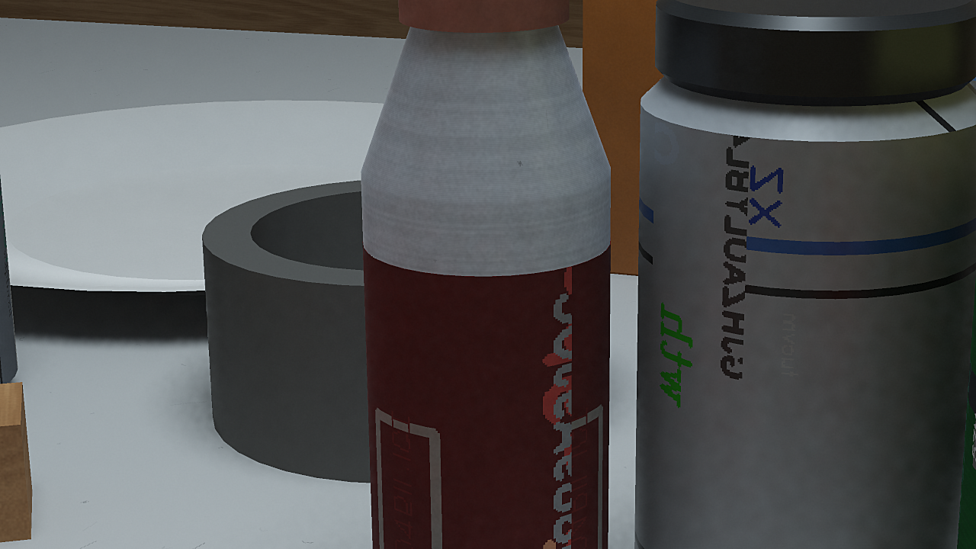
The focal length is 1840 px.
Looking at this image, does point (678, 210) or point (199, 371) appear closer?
point (678, 210)

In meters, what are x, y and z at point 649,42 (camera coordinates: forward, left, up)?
(0.556, -0.049, 0.070)

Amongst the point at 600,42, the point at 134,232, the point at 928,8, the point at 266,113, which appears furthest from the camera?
the point at 266,113

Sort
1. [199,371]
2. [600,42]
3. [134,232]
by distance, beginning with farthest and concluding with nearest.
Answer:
[134,232], [600,42], [199,371]

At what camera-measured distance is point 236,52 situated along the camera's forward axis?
969mm

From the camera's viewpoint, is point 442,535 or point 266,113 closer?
point 442,535

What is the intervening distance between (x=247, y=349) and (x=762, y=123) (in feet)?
0.544

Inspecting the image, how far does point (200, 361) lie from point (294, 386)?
0.294ft

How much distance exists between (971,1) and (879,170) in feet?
0.121

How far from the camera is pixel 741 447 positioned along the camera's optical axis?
326 mm

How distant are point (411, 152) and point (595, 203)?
3.4cm

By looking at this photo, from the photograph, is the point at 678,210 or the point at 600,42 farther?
the point at 600,42

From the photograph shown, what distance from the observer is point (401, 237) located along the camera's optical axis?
0.318 metres

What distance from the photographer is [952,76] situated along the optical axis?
31.3 centimetres

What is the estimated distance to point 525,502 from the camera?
0.327 meters

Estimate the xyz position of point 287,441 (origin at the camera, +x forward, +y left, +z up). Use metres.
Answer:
(0.431, 0.047, -0.039)

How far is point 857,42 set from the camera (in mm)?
303

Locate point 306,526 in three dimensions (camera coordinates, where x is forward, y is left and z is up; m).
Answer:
(0.404, 0.040, -0.055)

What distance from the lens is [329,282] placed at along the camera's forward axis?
41.5 centimetres

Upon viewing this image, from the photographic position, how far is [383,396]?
1.087ft

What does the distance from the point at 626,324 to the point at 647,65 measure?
0.269 ft

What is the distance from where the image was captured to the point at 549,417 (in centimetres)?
32.4

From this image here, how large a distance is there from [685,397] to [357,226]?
0.183 m
